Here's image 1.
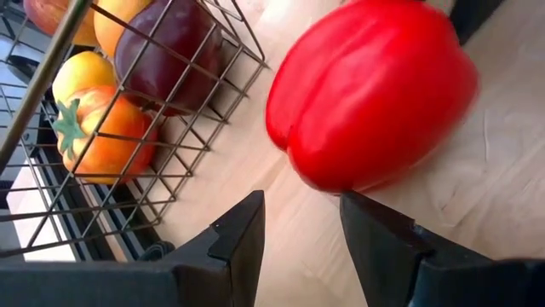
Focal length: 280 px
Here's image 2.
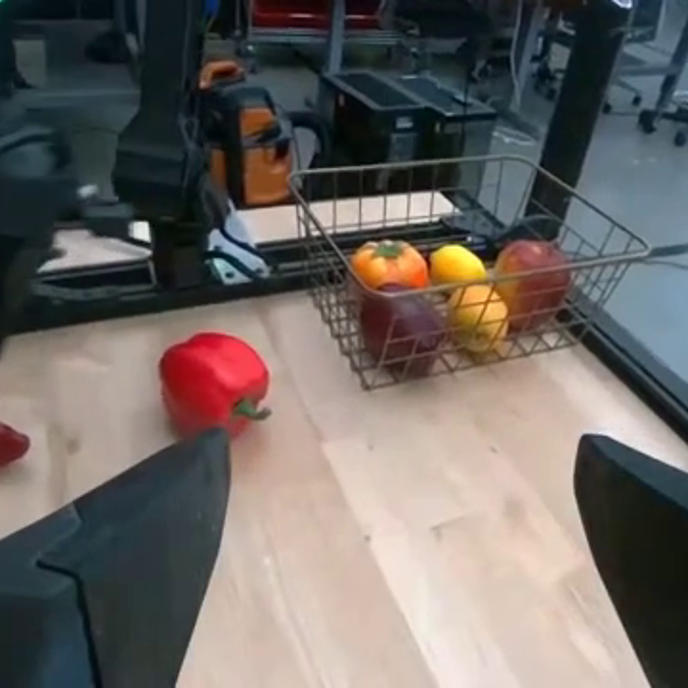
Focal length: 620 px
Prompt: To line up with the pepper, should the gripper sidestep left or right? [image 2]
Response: Left

